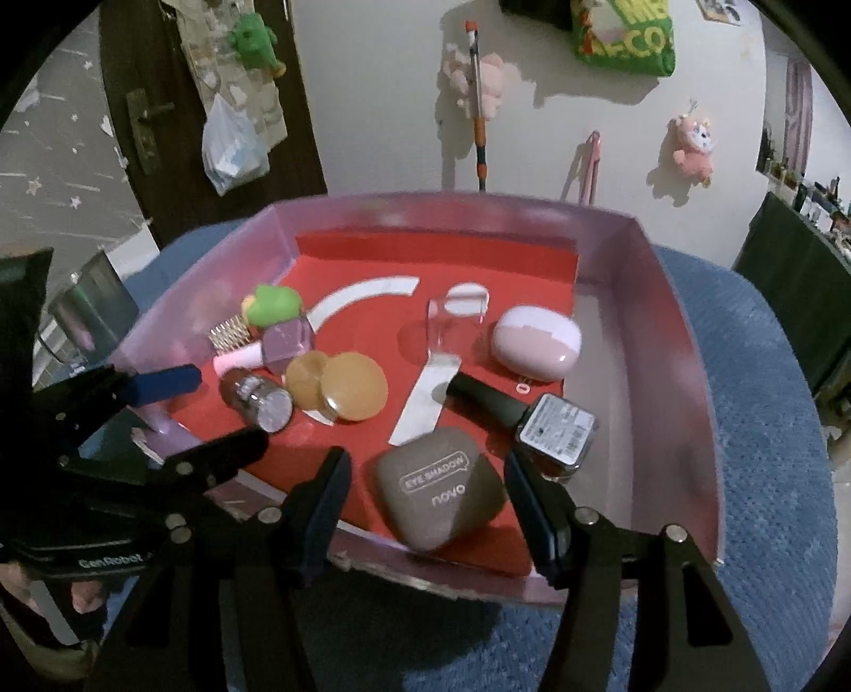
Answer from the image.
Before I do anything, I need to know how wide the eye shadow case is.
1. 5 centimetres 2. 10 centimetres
1
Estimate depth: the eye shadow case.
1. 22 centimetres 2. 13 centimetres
2
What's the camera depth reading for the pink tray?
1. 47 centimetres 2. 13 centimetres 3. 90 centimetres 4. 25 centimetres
2
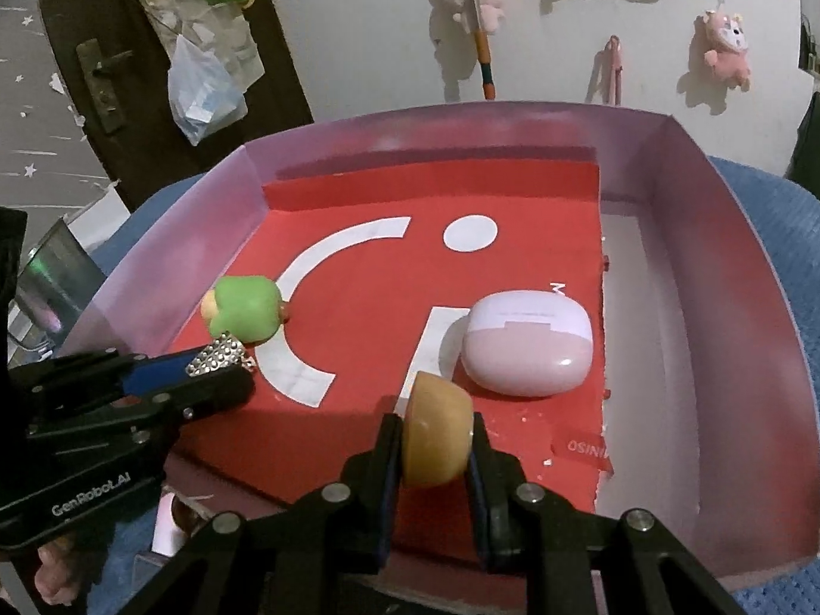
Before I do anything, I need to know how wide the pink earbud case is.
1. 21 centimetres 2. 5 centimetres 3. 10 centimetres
2
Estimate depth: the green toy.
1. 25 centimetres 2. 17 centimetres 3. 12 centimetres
2
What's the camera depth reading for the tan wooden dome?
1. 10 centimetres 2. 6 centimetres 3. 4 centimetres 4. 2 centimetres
1
